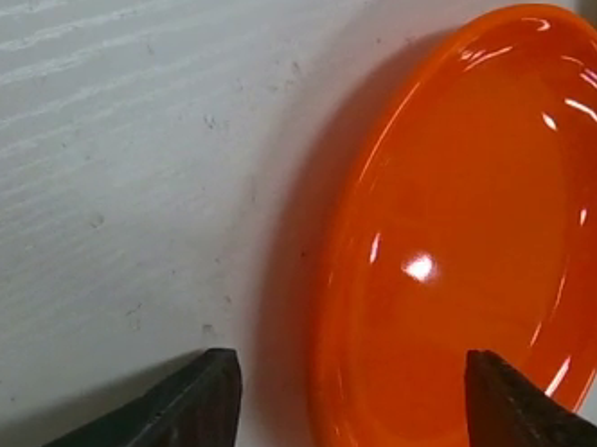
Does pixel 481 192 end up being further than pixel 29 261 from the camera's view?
Yes

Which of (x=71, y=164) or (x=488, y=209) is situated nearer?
(x=71, y=164)

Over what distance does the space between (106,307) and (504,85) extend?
4.59 inches

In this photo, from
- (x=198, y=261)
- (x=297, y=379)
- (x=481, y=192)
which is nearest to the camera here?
(x=198, y=261)

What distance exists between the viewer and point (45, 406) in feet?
0.418

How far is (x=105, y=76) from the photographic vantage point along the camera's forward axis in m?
0.123

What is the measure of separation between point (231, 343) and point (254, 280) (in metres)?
0.014

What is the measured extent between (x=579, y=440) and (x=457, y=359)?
116 mm

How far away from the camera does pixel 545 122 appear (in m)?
0.204

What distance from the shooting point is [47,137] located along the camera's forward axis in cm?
11.9

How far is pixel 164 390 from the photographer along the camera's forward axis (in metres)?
0.117

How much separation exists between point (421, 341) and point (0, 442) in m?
0.107

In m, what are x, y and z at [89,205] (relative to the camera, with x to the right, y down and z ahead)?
(-0.036, -0.003, 0.126)

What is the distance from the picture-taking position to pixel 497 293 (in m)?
0.209

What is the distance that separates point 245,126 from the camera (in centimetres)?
14.3

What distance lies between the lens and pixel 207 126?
0.452 ft

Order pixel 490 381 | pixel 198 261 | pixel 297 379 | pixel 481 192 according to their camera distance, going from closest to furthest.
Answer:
1. pixel 490 381
2. pixel 198 261
3. pixel 297 379
4. pixel 481 192

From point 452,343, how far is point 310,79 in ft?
0.296

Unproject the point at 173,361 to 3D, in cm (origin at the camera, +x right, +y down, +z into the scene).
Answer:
(-2.5, 2.8, 14.3)

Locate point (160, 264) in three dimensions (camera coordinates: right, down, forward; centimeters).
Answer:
(-2.6, 0.8, 13.7)

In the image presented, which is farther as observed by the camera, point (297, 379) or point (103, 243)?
point (297, 379)

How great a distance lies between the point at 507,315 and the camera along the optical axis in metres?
0.215

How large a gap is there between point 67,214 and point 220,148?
1.26 inches
